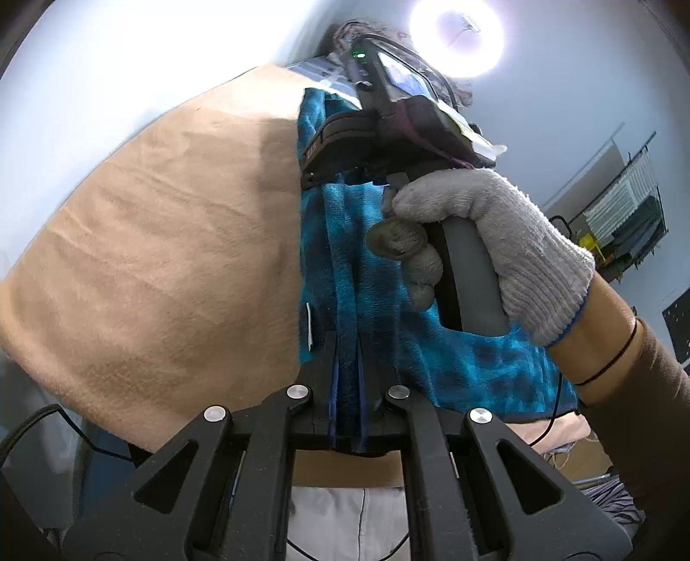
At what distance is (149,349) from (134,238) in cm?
9.1

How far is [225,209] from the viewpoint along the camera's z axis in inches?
8.63

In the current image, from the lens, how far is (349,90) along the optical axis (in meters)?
0.660

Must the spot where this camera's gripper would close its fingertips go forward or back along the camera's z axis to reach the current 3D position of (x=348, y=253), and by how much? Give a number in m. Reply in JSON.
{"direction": "forward", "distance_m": 0.054}

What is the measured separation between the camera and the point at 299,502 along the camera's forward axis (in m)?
0.272

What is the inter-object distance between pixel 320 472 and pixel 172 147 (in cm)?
33.1

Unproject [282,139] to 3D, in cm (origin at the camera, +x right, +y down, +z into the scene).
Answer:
(-8.3, -18.1, 31.6)

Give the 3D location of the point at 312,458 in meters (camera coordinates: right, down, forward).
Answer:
(-0.022, 0.125, 0.154)

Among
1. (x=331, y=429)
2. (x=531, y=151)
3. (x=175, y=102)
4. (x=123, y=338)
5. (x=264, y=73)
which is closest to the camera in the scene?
(x=331, y=429)

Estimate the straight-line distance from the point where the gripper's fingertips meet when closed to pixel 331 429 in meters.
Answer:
0.063

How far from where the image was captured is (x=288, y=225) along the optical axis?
0.242 metres

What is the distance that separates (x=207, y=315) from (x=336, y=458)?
13.5 cm

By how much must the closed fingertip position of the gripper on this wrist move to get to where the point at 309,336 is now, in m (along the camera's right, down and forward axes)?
(-0.020, -0.001, 0.020)

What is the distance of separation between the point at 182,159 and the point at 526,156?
246.3 cm

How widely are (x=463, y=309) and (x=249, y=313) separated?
0.465 ft

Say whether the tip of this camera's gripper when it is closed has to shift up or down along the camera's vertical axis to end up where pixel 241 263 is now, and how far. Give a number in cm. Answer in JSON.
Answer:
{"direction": "up", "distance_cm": 4.5}

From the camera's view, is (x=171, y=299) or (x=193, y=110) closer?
(x=171, y=299)

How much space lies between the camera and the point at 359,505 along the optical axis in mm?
295

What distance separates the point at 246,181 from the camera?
0.248 m

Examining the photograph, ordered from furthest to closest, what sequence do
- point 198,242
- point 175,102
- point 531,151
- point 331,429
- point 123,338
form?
point 531,151 > point 175,102 > point 198,242 > point 123,338 > point 331,429

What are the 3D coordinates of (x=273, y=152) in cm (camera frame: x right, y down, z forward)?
(-8.7, -15.0, 29.3)

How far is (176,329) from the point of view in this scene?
151 millimetres

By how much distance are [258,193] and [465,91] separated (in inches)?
45.77

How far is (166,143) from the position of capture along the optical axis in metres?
0.220

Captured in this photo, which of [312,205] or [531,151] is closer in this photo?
[312,205]

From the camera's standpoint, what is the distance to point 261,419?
0.065 metres
